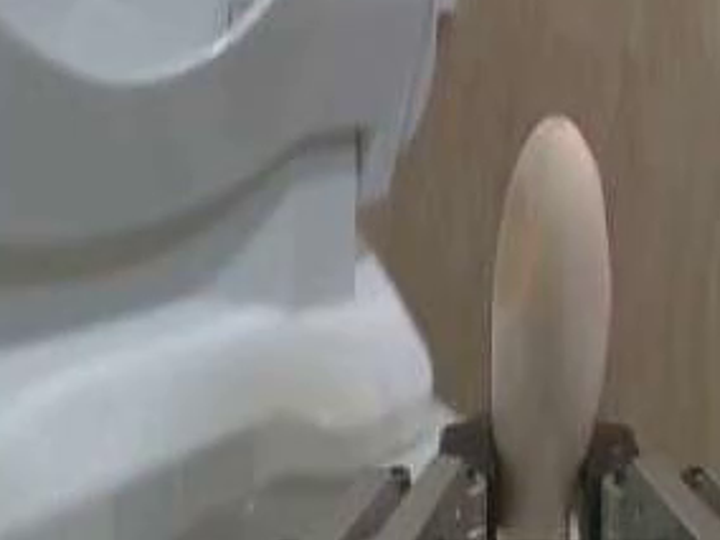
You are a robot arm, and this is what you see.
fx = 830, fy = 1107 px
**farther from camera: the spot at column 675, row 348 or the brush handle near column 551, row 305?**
The spot at column 675, row 348.

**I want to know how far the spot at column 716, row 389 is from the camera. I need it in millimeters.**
729 mm.

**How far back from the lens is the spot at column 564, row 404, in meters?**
0.171 m.

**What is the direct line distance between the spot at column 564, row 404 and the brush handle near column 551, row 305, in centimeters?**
1.7 cm.

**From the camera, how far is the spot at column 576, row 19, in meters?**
0.769 m.

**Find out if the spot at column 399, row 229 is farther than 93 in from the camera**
No.

